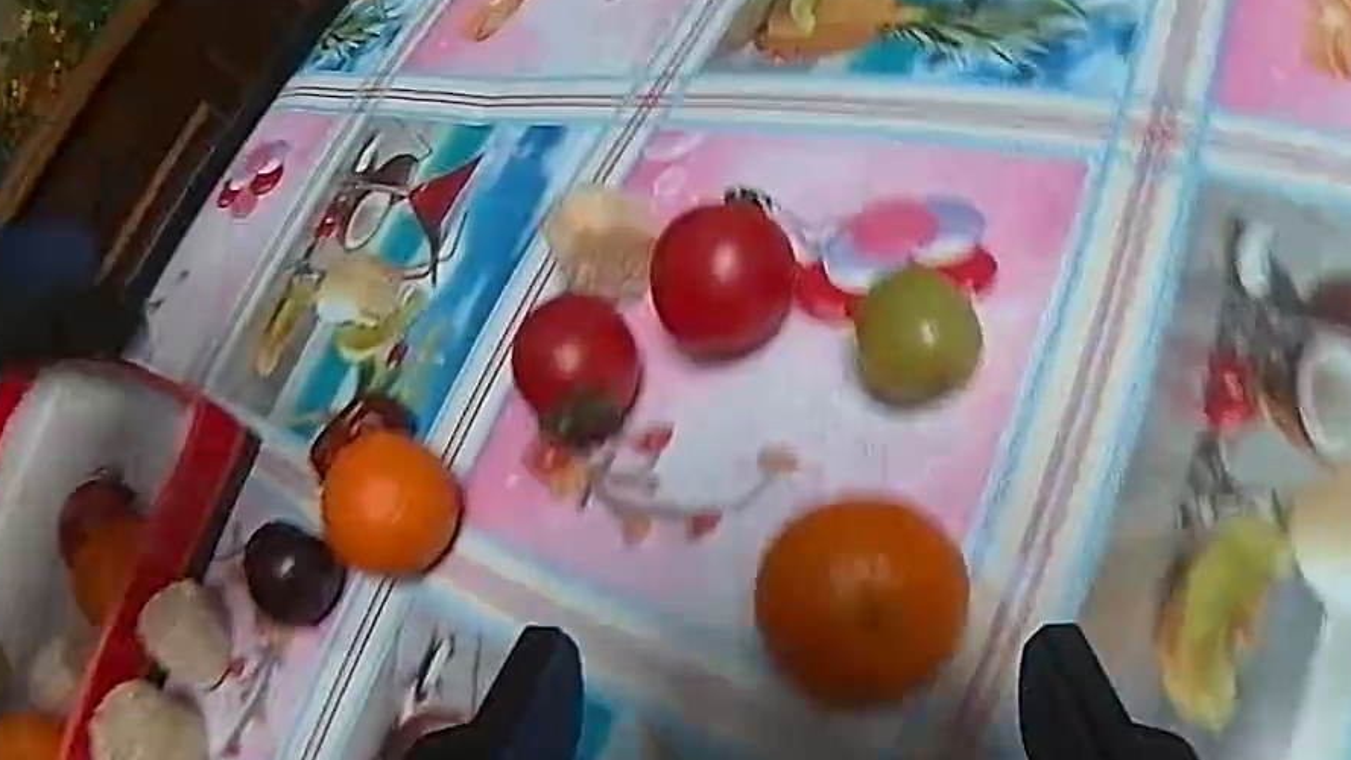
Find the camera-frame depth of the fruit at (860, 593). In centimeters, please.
The fruit at (860, 593) sits about 13.8 centimeters away.

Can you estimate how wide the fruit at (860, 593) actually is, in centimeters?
I'd estimate 3.3 centimeters.

